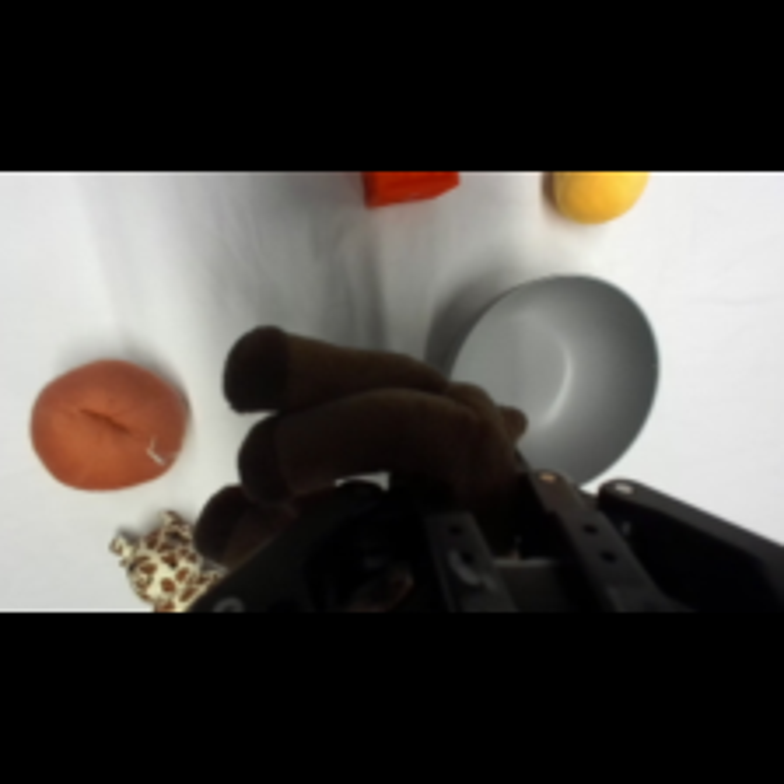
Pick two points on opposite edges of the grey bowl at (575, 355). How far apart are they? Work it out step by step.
Actual size ≈ 16.8 cm
Edge pixels: (504, 295), (633, 442)
Apparent size = √((633 − 504)² + (442 − 295)²) = 196 px
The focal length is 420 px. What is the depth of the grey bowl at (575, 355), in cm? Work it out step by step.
Distance from the camera = focal length × actual size / apparent size = 420 × 16.8 / 196 = 36.0 cm
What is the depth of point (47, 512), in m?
0.341
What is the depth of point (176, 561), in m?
0.348
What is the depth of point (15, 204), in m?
0.282
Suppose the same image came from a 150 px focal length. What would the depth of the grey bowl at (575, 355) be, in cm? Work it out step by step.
Distance from the camera = focal length × actual size / apparent size = 150 × 16.8 / 196 = 12.9 cm
